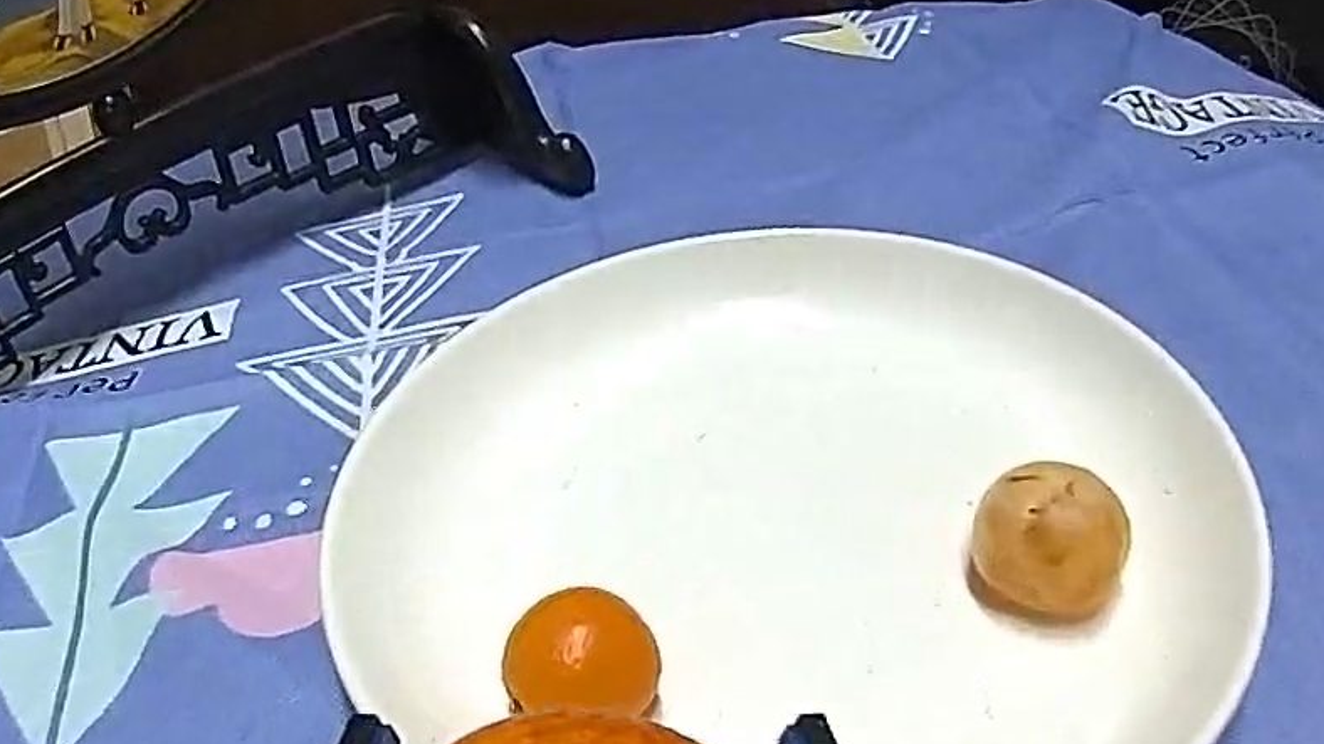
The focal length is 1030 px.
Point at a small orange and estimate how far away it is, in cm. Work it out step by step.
Location: (575, 654)
Opposite edges: (505, 647), (659, 654)
Span in the image = √((659 - 505)² + (654 - 647)²) = 154 px
Real span ≈ 3.6 cm
Distance = focal length · real span / span in the image = 1030 · 3.6 / 154 = 24.1 cm
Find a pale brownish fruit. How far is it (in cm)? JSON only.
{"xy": [1050, 531], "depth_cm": 23.7}
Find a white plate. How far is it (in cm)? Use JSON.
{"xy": [751, 434], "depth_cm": 32.4}
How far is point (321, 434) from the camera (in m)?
0.369
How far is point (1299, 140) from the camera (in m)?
0.426
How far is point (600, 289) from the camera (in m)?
0.356
